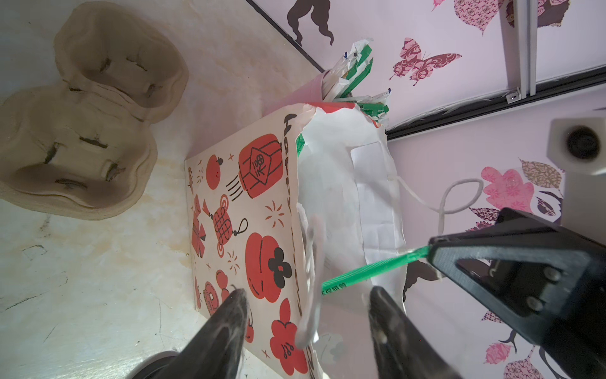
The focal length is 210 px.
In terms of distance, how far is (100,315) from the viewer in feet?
0.789

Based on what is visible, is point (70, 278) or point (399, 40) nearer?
point (70, 278)

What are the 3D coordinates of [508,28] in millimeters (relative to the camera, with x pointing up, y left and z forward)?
(338, -482, 502)

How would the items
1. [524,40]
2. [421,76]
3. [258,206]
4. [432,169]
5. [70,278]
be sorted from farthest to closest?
[432,169] > [421,76] > [524,40] > [70,278] > [258,206]

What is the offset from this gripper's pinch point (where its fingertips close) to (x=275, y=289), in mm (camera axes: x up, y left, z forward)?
(-36, 26, 87)

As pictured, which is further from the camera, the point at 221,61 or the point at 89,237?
the point at 221,61

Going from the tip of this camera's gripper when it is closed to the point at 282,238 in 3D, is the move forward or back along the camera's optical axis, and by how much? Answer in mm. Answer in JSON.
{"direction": "forward", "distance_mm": 81}

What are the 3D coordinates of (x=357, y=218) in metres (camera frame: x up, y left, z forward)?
(-0.044, -0.063, 0.261)

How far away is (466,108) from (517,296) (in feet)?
2.665

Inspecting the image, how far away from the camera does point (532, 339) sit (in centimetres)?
13.5

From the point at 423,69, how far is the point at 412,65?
40 millimetres

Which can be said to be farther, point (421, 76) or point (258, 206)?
point (421, 76)

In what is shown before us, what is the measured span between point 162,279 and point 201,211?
0.113 m

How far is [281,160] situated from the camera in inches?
6.78

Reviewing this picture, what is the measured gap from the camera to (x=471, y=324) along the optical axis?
625 millimetres

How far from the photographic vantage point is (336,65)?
30.8cm

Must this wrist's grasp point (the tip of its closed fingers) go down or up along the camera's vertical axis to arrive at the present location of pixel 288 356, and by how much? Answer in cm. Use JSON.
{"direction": "down", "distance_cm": 8.4}

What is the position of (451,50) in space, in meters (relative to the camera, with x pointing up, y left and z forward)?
(0.333, -0.394, 0.577)

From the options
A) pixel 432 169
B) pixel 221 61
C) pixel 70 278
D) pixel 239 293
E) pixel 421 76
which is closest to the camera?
pixel 239 293

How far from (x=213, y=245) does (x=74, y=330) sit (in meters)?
0.162

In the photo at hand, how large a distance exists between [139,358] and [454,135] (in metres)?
0.980

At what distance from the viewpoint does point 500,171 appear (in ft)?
2.173

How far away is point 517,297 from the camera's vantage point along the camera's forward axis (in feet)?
0.470

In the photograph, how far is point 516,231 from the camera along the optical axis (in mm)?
143

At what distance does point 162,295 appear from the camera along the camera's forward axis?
0.283m

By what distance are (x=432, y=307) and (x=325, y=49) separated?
32.57 inches

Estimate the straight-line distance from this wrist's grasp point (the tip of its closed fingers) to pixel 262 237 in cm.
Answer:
10.3
